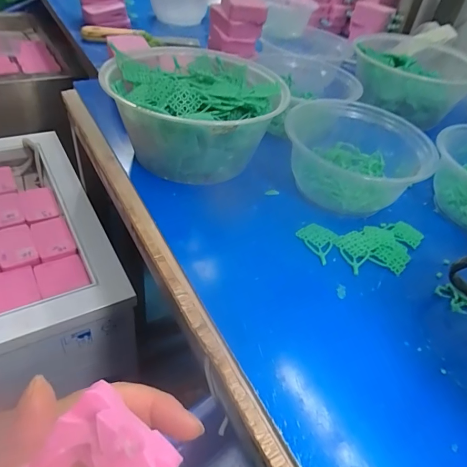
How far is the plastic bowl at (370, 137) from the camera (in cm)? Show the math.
Edges: (291, 157), (439, 157)
Physical span ≈ 14.0 cm
Span in pixels = 439 − 291 = 148 px
Focal length ≈ 380 px
Depth = focal length × physical span ÷ span in pixels = 380 × 14.0 ÷ 148 = 35.9 cm
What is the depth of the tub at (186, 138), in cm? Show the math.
Edges: (103, 90), (289, 90)
Physical span ≈ 17.9 cm
Span in pixels = 289 − 103 = 186 px
Depth = focal length × physical span ÷ span in pixels = 380 × 17.9 ÷ 186 = 36.6 cm
